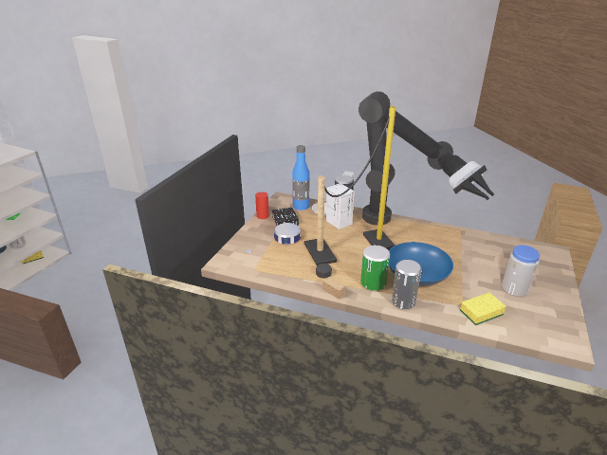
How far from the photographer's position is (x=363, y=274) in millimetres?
1237

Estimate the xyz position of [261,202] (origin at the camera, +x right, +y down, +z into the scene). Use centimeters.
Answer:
(-14.1, -8.5, 154.3)

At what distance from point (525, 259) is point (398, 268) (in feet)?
1.142

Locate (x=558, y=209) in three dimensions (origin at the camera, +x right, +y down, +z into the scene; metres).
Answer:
(1.286, -0.093, 2.176)

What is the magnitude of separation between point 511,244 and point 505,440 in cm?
78.3

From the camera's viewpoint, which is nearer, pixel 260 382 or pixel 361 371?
pixel 361 371

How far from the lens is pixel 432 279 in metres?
1.281

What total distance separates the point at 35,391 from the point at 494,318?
191.7 cm

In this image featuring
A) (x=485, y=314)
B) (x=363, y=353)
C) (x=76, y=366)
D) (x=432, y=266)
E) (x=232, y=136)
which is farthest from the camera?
(x=76, y=366)

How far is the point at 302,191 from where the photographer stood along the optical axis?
1590 mm

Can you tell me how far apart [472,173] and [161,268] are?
1031 millimetres

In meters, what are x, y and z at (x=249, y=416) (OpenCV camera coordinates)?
(-0.124, 0.444, 1.073)

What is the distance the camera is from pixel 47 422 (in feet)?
6.236

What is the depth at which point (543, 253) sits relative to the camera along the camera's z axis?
4.578ft

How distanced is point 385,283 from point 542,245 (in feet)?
1.968

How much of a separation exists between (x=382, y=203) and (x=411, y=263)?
0.279 meters

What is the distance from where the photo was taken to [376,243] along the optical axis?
1.423 meters

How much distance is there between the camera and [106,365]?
2.141 metres

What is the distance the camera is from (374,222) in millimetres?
1534

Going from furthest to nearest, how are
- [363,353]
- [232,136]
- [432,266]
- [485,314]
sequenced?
1. [232,136]
2. [432,266]
3. [485,314]
4. [363,353]

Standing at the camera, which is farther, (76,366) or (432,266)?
(76,366)

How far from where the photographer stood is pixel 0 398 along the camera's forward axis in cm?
200.4
